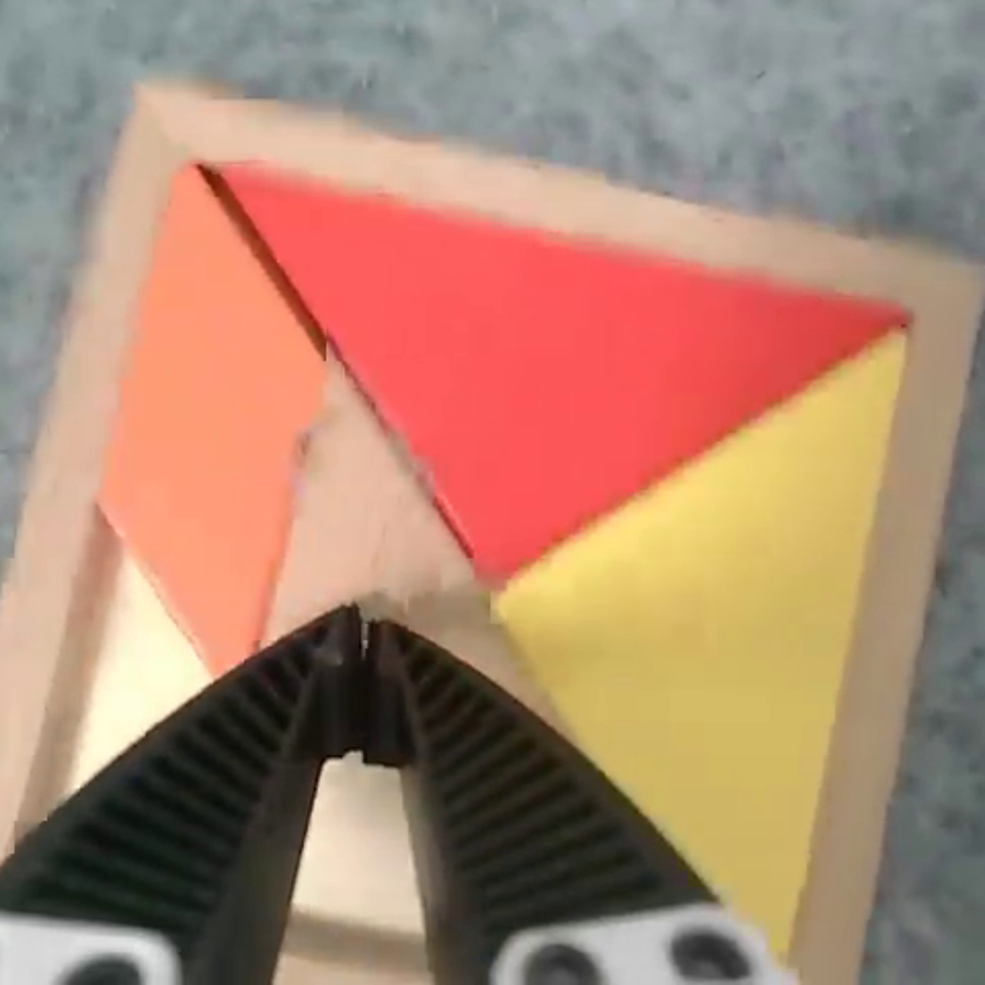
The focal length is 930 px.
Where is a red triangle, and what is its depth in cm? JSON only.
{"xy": [555, 390], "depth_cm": 13.4}
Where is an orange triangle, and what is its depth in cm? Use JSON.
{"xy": [214, 452], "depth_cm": 13.3}
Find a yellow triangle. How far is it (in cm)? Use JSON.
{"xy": [735, 655], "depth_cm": 13.0}
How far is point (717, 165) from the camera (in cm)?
13.8
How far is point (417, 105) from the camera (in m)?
0.139
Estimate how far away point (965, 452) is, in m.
0.137
